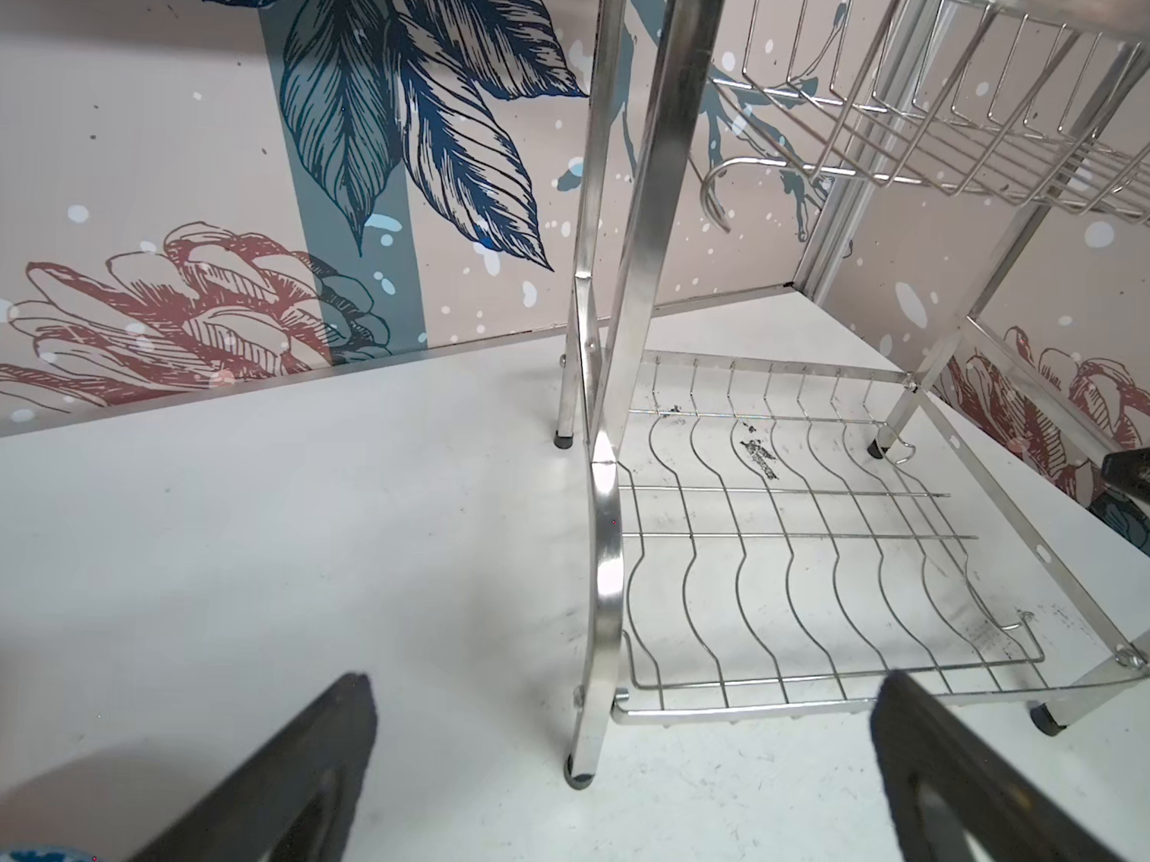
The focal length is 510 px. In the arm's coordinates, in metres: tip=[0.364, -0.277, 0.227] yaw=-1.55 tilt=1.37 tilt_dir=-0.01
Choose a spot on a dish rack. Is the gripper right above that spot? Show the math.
Dish rack: pixel (797, 562)
Going straight down, the gripper lands: below the picture
Error right in the picture ≈ 0.179 m
Error up in the picture ≈ 0.193 m
Picture right, in the arm's axes = (cos(yaw), sin(yaw)) = (cos(-1.55), sin(-1.55)) = (0.021, -1.000)
Picture up, in the arm's axes = (-sin(yaw), cos(yaw)) = (1.000, 0.021)
Move = error right × picture right + error up × picture up = 0.179 × (0.021, -1.000) + 0.193 × (1.000, 0.021) = (0.197, -0.175) m
Target = tip + move = (0.364, -0.277) + (0.197, -0.175) = (0.561, -0.452) m
Length of the move = √(0.197² + (-0.175)²) = 0.264 m
Lined up (within 0.02 m)? 0.264 ≥ 0.02, so no
